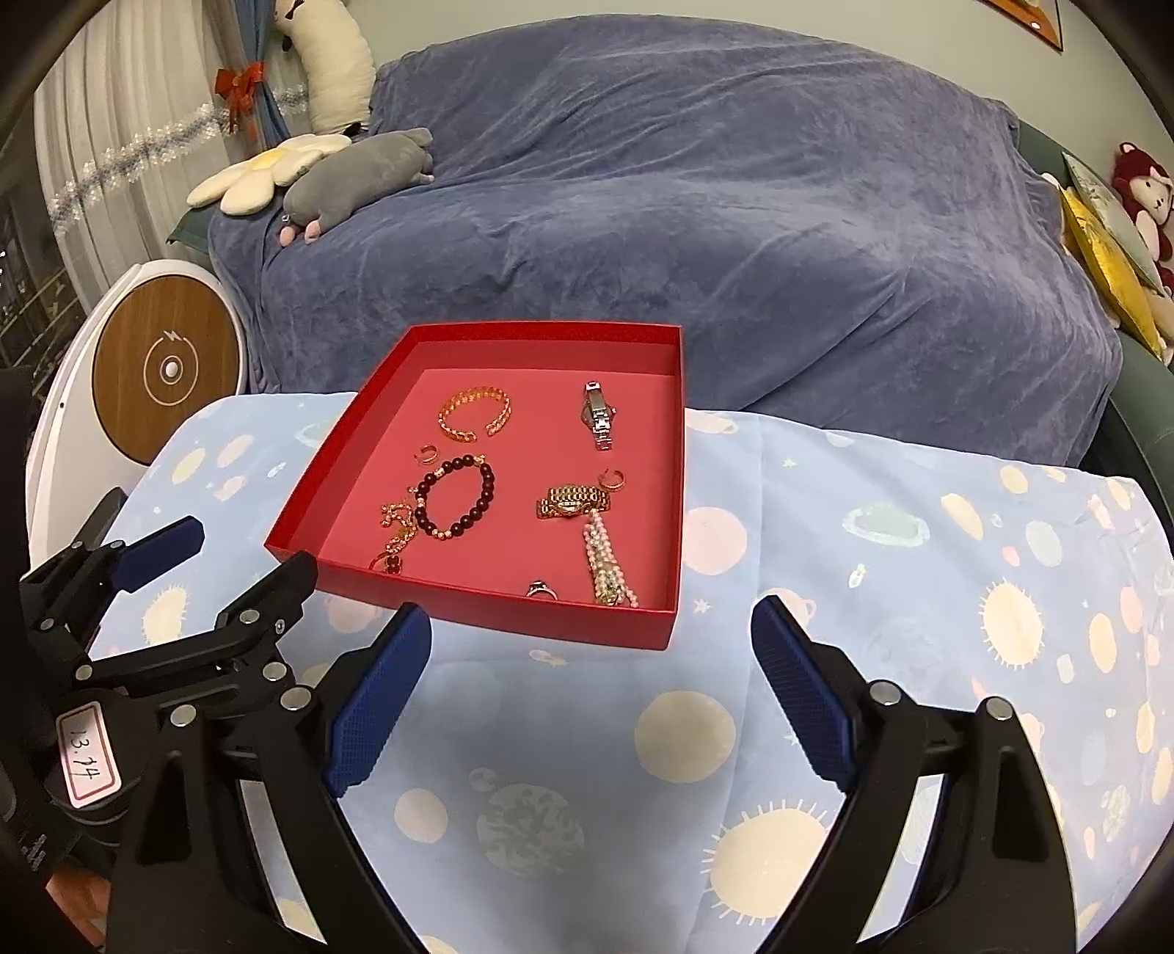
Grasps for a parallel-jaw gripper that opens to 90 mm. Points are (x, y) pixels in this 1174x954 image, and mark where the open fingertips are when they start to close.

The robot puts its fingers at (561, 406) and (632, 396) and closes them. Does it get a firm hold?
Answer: Yes

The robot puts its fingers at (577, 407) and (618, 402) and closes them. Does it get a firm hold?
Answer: Yes

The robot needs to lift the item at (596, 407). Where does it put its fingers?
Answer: [[565, 412], [630, 422]]

